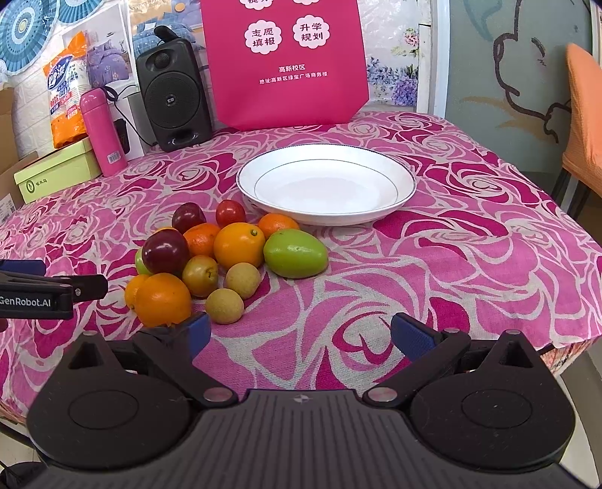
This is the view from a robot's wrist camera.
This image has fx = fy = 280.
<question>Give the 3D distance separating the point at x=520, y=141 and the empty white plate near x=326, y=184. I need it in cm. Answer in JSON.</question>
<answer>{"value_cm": 75.3}</answer>
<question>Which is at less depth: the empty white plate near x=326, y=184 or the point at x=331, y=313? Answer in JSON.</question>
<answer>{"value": "point at x=331, y=313"}</answer>
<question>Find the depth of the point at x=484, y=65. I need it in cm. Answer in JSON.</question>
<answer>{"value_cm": 49.0}</answer>
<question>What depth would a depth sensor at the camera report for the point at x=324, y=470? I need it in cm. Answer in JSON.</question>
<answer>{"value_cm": 3.6}</answer>
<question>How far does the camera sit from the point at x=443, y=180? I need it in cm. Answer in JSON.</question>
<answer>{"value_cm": 31.0}</answer>
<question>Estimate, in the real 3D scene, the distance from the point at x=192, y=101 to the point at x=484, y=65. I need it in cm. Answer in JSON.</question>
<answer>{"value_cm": 69.7}</answer>
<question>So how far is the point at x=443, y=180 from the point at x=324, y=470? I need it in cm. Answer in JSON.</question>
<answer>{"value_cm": 34.4}</answer>
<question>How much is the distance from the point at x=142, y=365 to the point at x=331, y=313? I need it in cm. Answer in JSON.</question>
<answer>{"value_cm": 11.6}</answer>
